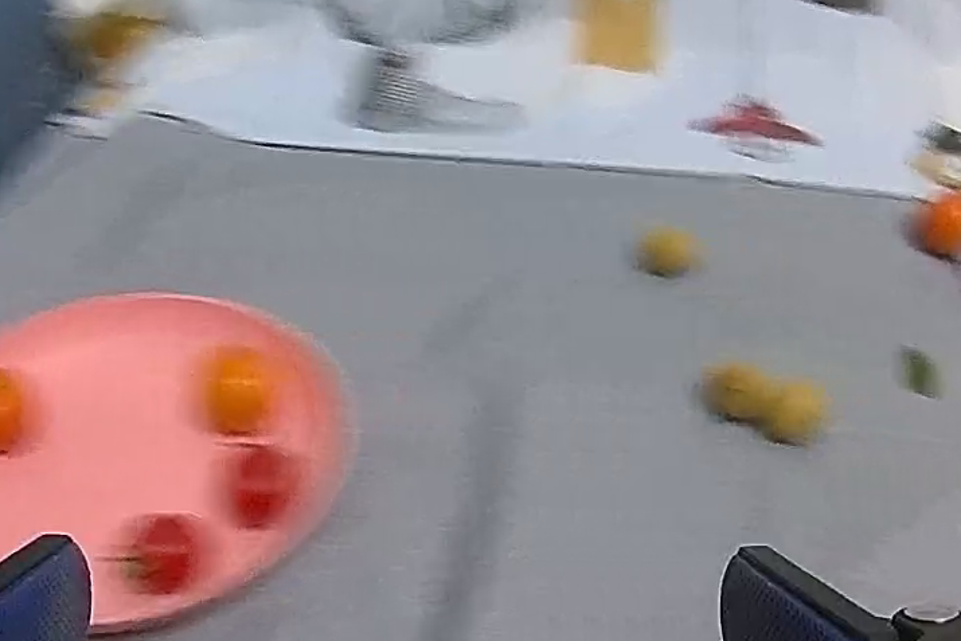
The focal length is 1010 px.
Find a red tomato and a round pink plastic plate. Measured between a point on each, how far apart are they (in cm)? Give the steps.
Red tomato: at (264, 472), depth ≈ 39.6 cm
Round pink plastic plate: at (121, 448), depth ≈ 43.5 cm
Offset across the image ≈ 7.0 cm
Depth offset = 43.5 - 39.6 = 3.9 cm
Straight-line distance = √(offset across the image² + depth offset²) = √(7.0² + 3.9²) = 8.0 cm
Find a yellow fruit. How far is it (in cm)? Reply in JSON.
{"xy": [793, 411], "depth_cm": 41.8}
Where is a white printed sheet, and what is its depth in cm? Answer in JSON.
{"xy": [801, 18], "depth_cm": 68.8}
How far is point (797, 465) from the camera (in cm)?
41.0
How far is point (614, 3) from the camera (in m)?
0.715
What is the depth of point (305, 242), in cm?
56.8
